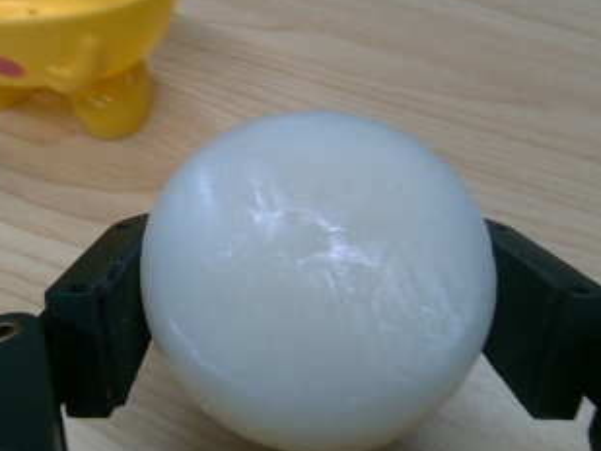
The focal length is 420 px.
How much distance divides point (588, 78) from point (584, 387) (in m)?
0.168

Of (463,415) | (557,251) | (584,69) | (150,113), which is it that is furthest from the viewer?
(584,69)

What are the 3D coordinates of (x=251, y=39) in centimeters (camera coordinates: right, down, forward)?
(-2.3, -8.7, 19.6)

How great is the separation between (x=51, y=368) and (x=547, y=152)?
0.177 m

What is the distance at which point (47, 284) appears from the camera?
0.132 metres

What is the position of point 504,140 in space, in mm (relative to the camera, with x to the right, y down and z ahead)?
(79, -33, 171)

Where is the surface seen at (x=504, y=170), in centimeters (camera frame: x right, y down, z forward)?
(7.6, -2.1, 16.3)

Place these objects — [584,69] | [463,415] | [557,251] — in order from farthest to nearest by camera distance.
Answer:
[584,69], [557,251], [463,415]

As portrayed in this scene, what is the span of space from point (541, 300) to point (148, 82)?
15.7 cm

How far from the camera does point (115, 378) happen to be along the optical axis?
0.069m

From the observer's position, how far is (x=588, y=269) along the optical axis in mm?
144

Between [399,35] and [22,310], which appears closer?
[22,310]

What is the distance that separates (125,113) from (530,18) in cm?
19.3

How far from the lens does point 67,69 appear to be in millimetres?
126

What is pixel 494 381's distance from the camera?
12.5 cm

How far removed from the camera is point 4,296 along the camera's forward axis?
12.9 centimetres

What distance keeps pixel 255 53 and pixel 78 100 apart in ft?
0.263

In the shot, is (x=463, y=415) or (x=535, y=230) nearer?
(x=463, y=415)

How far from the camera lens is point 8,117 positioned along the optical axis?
167mm

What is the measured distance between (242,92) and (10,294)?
11.6 cm

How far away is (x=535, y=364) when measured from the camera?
7.5 cm

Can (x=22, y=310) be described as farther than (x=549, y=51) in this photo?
No

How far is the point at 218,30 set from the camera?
199 millimetres
